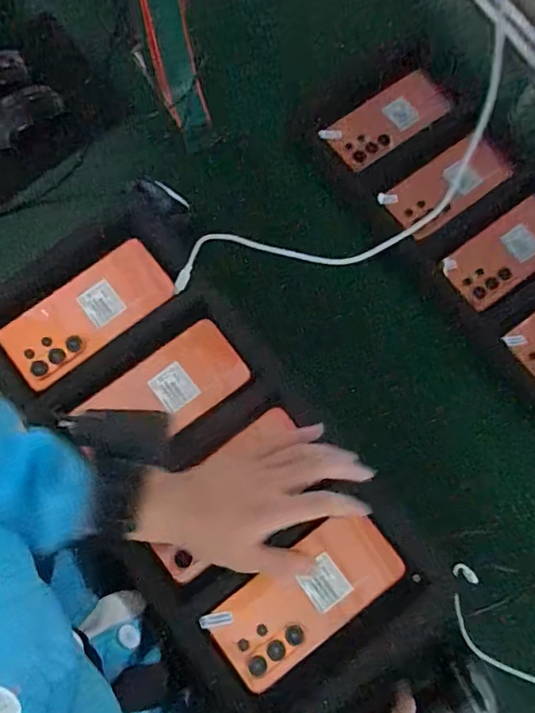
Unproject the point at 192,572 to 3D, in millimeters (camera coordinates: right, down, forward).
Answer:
(-64, 185, 436)

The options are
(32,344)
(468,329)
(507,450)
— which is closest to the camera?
(32,344)

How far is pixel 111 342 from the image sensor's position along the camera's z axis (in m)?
0.507

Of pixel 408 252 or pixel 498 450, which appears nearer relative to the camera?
pixel 498 450

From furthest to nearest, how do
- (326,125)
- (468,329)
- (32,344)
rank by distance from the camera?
(326,125), (468,329), (32,344)

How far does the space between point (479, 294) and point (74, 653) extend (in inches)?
21.97

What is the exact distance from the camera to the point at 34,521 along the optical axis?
0.322 m

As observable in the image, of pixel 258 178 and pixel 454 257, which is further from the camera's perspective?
pixel 258 178

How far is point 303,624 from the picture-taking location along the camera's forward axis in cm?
43.4

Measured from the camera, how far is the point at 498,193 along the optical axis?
2.236ft

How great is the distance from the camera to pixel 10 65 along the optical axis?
70.7 centimetres

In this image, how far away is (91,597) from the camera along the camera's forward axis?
42.5 cm

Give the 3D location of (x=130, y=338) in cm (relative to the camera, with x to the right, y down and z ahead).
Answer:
(-13.4, -1.7, 51.1)

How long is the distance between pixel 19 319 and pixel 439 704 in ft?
1.754

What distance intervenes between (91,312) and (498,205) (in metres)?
0.508

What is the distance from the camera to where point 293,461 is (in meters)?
0.401

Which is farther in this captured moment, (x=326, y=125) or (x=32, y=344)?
(x=326, y=125)

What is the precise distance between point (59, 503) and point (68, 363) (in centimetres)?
19.3

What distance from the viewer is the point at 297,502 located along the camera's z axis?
1.274 ft

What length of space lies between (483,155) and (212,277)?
1.303 ft

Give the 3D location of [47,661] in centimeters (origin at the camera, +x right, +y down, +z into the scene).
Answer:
(-11.6, 16.0, 26.1)

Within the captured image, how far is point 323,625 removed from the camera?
435 millimetres

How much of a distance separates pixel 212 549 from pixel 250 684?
0.134m
